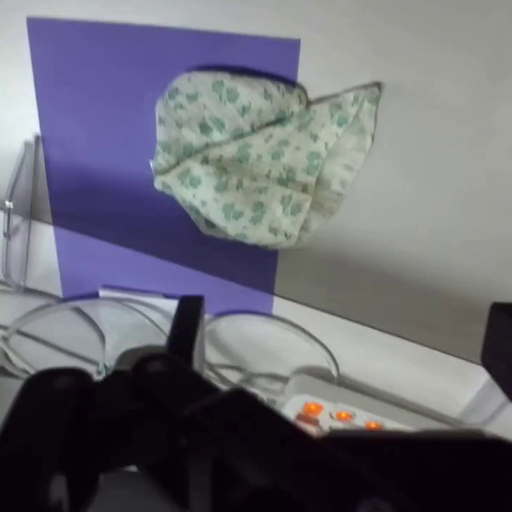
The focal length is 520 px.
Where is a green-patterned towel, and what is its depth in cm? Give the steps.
Position in the image: (261, 151)
Edges: (155, 153), (358, 168)
Size in the image = sqrt((358 - 155)^2 + (168 - 153)^2) = 204 px
Real size: about 20.6 cm
Distance = focal length * real size / size in the image = 520 * 20.6 / 204 = 52.5 cm
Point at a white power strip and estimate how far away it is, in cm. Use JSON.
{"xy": [323, 407], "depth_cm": 64.7}
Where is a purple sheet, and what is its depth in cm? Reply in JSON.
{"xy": [106, 65], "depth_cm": 50.5}
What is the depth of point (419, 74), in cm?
49.0
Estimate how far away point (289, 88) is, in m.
0.491
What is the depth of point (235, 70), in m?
0.498
